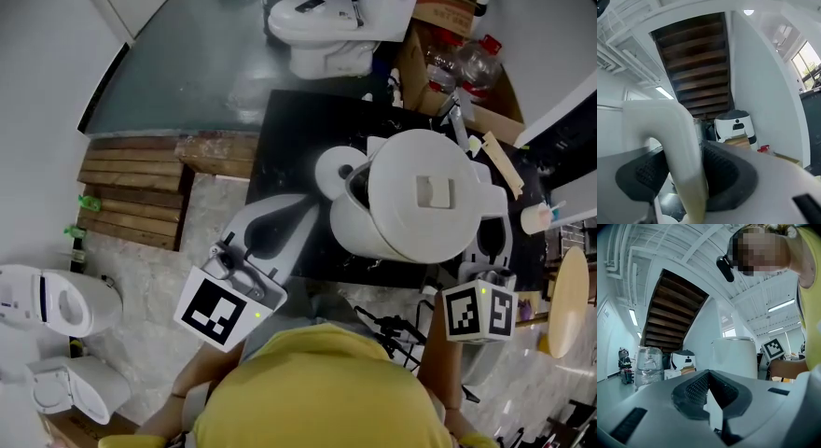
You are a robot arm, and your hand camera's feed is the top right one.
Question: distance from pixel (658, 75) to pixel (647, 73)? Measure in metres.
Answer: Estimated: 0.460m.

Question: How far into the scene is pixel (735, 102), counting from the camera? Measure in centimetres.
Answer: Looks like 242.8cm.

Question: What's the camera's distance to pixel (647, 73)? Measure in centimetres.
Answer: Roughly 199.1cm from the viewpoint.

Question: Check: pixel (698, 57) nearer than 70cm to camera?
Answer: no

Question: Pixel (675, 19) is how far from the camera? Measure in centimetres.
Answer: I'd say 90.2cm.

